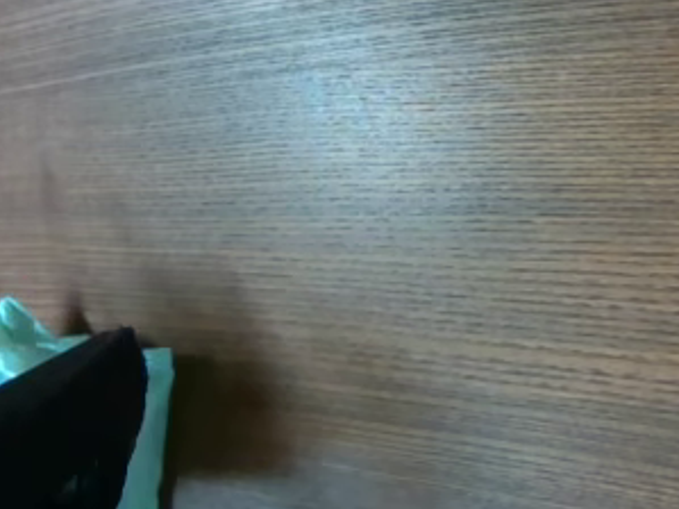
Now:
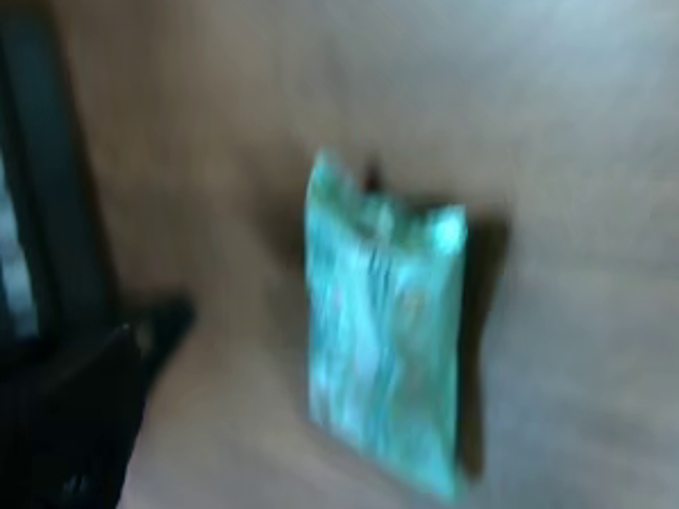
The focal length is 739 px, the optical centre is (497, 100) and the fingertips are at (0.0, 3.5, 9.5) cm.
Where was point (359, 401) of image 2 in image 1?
out of view
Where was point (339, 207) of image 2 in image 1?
[27, 350]
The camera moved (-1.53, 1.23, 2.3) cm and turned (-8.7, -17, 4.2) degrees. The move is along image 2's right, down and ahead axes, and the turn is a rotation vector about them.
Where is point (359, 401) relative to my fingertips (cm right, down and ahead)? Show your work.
Match in image 1: out of view, so can't triangulate
Depth by eye ≈ 29.4 cm
Right of the camera = (x − centre x) × depth / focal length = (359 − 497) × 29.4 / 739 = -5.5 cm
Down from the camera = (y − centre y) × depth / focal length = (401 − 100) × 29.4 / 739 = 12.0 cm
From the fingertips = (right, down, depth) − fingertips = (-5.5, 12.0, 29.4) − (0.0, 3.5, 9.5) = (-5.5, 8.5, 19.9) cm
Would the fingertips close on that exact spot? no
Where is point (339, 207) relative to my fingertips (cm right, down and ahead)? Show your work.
Match in image 1: (27, 350)
Lens distortion: small, but the point shifts too little to triangulate reliably
Depth by eye ≈ 28.9 cm
Right of the camera = (x − centre x) × depth / focal length = (339 − 497) × 28.9 / 739 = -6.2 cm
Down from the camera = (y − centre y) × depth / focal length = (207 − 100) × 28.9 / 739 = 4.2 cm
From the fingertips = (right, down, depth) − fingertips = (-6.2, 4.2, 28.9) − (0.0, 3.5, 9.5) = (-6.2, 0.7, 19.4) cm
Would the fingertips close on that exact spot? no
